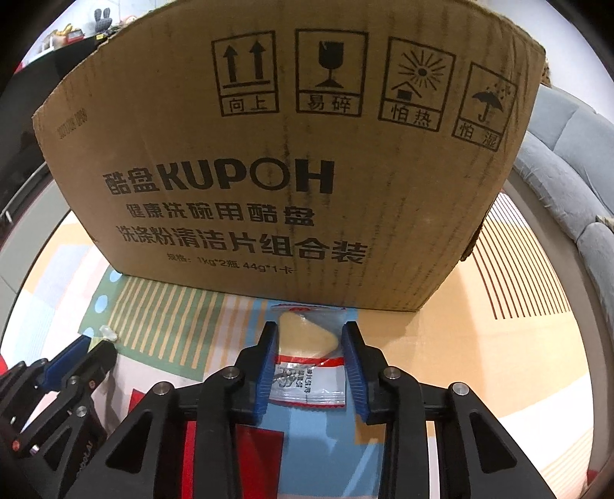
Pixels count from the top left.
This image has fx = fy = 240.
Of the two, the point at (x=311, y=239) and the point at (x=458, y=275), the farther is the point at (x=458, y=275).
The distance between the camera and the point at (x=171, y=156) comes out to 6.2 centimetres.
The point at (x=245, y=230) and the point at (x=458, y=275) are 14.6 centimetres apart.
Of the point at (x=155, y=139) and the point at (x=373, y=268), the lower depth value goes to the point at (x=155, y=139).
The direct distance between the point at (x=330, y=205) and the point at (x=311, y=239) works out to 1.7 centimetres.
